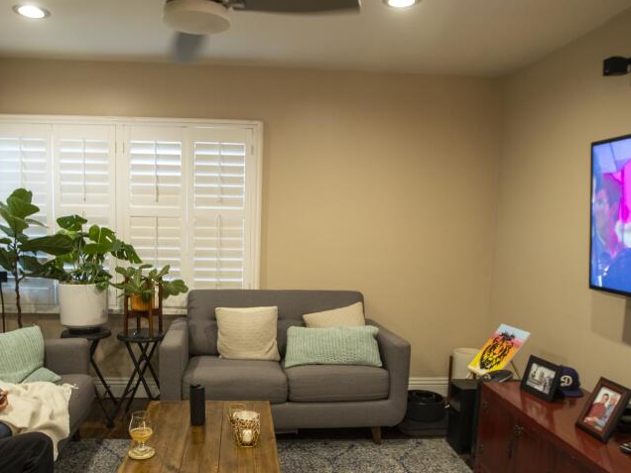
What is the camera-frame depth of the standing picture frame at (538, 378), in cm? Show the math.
Edge pixels: (523, 374), (559, 387)
Real size across the line of sight ≈ 20.2 cm
Size in pixels = sqrt((559 - 523)^2 + (387 - 374)^2) = 38 px
Focal length ≈ 540 px
Depth = focal length * real size / size in pixels = 540 * 20.2 / 38 = 287.1 cm
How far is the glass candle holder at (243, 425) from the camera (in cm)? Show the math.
Edge pixels: (245, 409), (245, 446)
Real size across the line of sight ≈ 17.0 cm
Size in pixels = 446 - 409 = 37 px
Depth = focal length * real size / size in pixels = 540 * 17.0 / 37 = 248.1 cm
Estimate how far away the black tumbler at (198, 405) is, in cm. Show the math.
Edge pixels: (197, 383), (197, 426)
Real size across the line of sight ≈ 20.7 cm
Size in pixels = 426 - 383 = 43 px
Depth = focal length * real size / size in pixels = 540 * 20.7 / 43 = 260.0 cm
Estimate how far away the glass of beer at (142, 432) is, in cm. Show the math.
Edge pixels: (141, 411), (141, 460)
Real size across the line of sight ≈ 21.0 cm
Size in pixels = 460 - 411 = 49 px
Depth = focal length * real size / size in pixels = 540 * 21.0 / 49 = 231.4 cm
